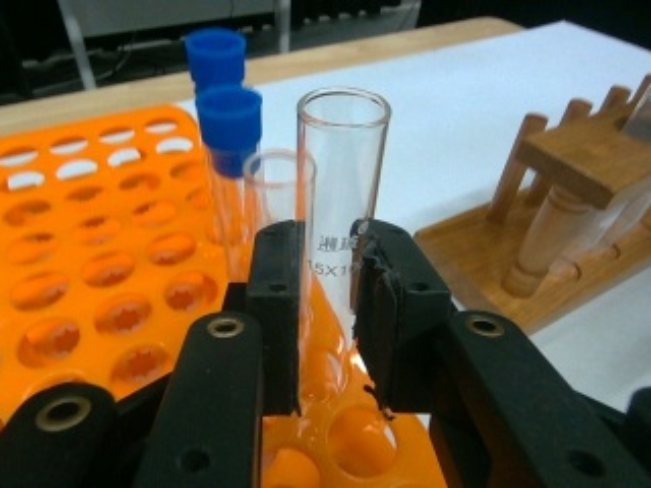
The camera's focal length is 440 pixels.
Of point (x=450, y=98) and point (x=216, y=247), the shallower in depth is point (x=216, y=247).
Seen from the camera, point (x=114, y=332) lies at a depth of thirteen centimetres.
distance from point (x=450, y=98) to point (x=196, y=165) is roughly twenty-five centimetres
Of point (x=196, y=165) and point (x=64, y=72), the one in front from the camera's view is point (x=196, y=165).
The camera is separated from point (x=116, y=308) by fourteen centimetres.
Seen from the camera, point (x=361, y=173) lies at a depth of seven centimetres.
